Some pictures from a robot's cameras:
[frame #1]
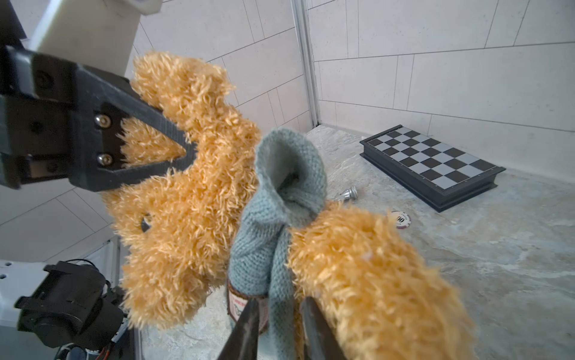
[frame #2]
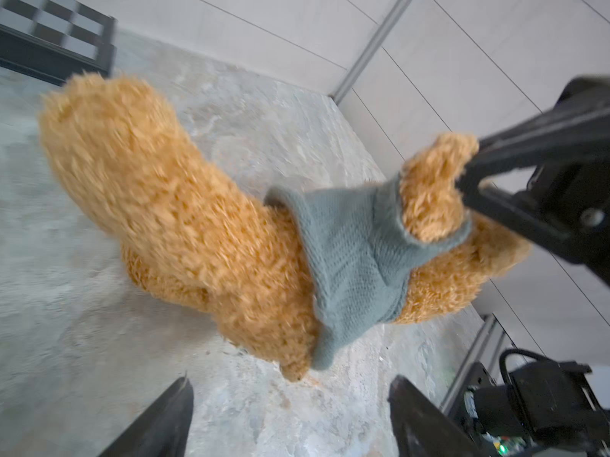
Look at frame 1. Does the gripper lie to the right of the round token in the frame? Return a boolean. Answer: false
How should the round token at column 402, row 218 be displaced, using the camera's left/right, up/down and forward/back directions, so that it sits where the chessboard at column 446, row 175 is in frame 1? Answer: right by 8.2cm; up by 7.6cm; back by 0.1cm
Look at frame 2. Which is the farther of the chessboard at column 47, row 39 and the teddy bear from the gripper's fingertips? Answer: the chessboard
